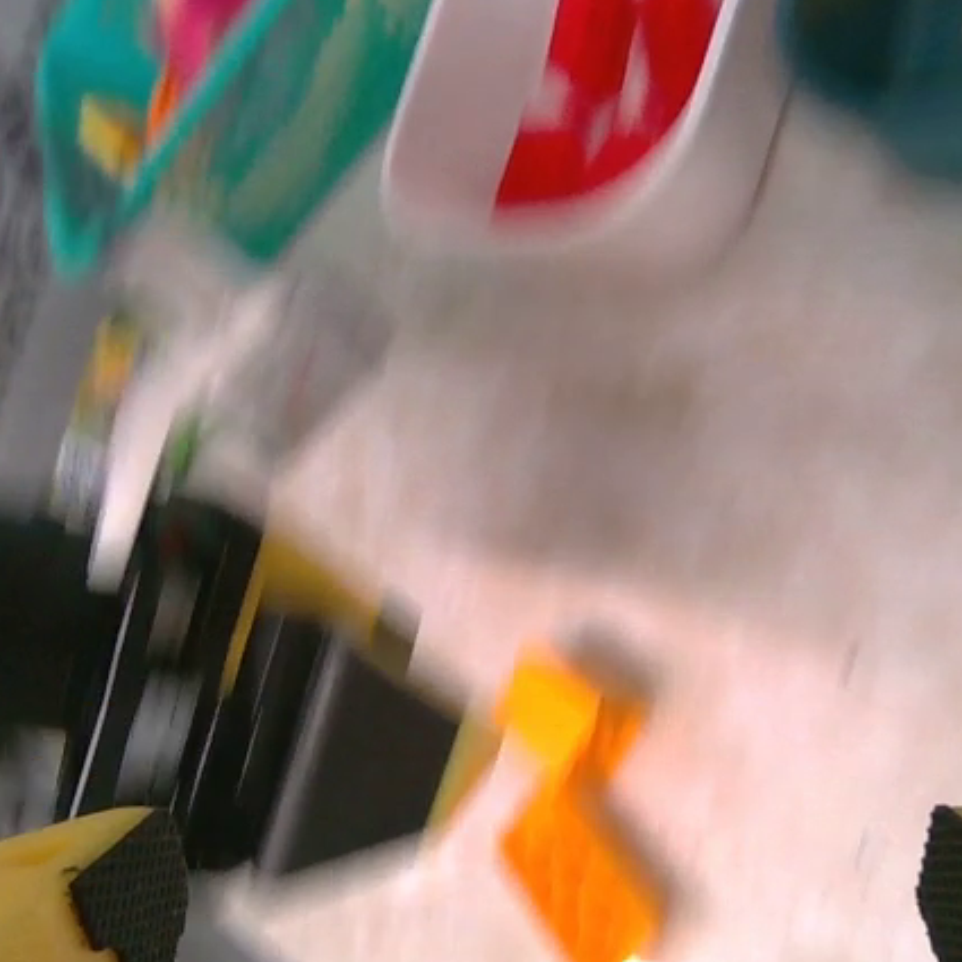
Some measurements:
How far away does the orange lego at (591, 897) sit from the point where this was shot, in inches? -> Roughly 11.3 inches
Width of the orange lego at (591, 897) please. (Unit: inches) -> Roughly 1.4 inches
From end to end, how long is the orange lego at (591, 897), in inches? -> Roughly 2.3 inches
